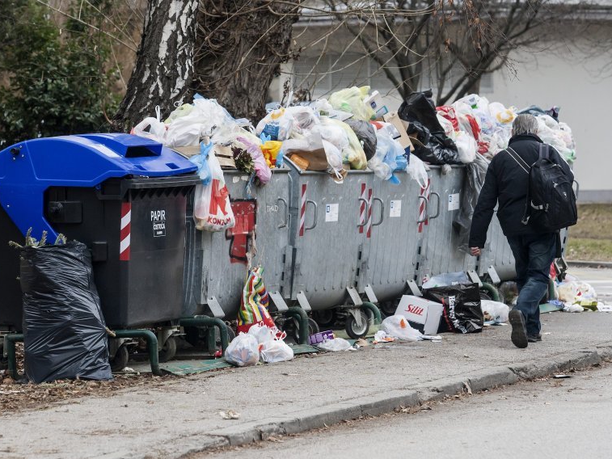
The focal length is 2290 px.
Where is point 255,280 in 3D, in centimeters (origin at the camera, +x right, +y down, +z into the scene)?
(-37, 38, 1706)

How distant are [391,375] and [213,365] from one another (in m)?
1.36

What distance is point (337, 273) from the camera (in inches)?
751

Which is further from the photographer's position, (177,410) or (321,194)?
(321,194)

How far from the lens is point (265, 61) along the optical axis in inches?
852

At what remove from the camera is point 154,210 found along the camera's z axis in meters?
15.4

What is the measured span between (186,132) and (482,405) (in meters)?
3.50

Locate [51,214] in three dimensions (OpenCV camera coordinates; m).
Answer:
(-1.68, -0.10, 15.14)

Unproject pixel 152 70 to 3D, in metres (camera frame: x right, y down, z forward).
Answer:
(-1.30, -1.35, 19.42)

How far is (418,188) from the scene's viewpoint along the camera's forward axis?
2082 centimetres

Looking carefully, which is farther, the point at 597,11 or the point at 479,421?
the point at 597,11

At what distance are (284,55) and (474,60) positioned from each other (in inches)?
914

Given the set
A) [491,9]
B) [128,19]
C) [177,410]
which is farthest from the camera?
[491,9]

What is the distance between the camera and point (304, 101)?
25.2 metres

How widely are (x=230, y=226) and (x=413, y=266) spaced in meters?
4.87

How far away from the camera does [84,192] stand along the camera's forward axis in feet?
49.2

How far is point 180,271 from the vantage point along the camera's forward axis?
1590cm

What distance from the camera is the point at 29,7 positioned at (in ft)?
104

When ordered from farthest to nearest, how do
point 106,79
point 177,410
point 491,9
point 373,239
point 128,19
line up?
point 491,9
point 106,79
point 128,19
point 373,239
point 177,410

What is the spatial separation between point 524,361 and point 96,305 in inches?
139

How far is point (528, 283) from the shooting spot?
18.4 m

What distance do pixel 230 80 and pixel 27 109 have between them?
29.1ft

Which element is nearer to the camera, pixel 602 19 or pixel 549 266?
pixel 549 266
